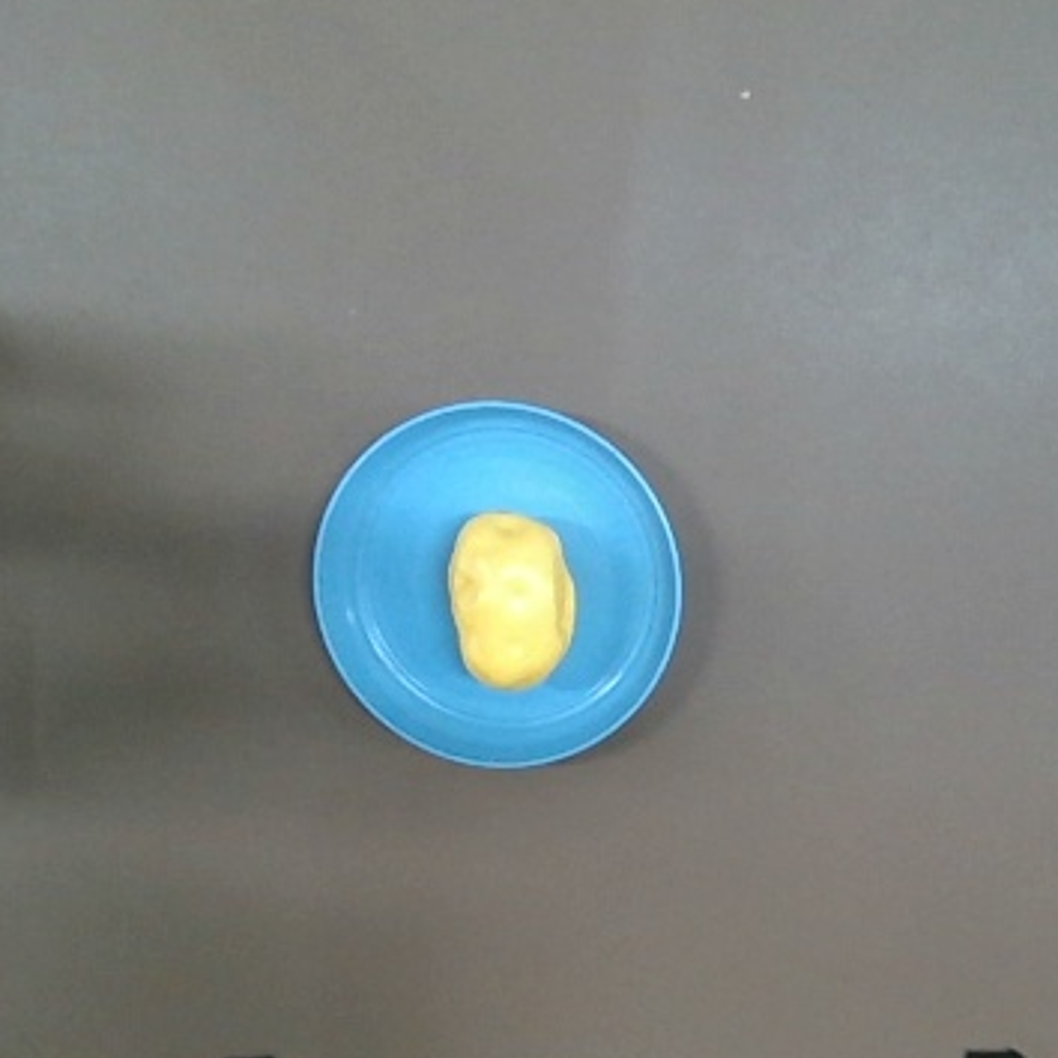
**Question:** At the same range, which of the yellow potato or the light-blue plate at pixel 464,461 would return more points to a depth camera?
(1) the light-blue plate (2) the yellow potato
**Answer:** (1) the light-blue plate

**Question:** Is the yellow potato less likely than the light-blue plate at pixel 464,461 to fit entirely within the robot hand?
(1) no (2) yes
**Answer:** (1) no

